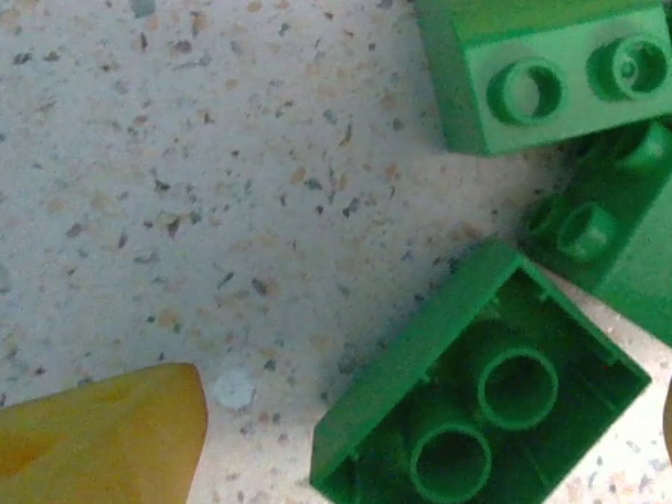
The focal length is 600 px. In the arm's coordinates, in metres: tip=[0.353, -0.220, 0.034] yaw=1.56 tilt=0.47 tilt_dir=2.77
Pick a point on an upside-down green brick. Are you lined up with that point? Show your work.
Upside-down green brick: at (477, 402)
Going straight down, the gripper lands at: (431, 395)
Offset right in the picture ~ 0.007 m
Offset up in the picture ~ -0.001 m
Picture right, in the arm's axes = (cos(yaw), sin(yaw)) = (cos(1.56), sin(1.56)) = (0.011, 1.000)
Picture up, in the arm's axes = (-sin(yaw), cos(yaw)) = (-1.000, 0.011)
Move = offset right * picture right + offset up * picture up = 0.007 * (0.011, 1.000) + (-0.001) * (-1.000, 0.011) = (0.001, 0.007) m
Goal = tip + move = (0.353, -0.220) + (0.001, 0.007) = (0.354, -0.213) m
Length of the move = sqrt(0.001**2 + 0.007**2) = 0.007 m
Lined up (within 0.02 m)? 0.007 < 0.02, so yes
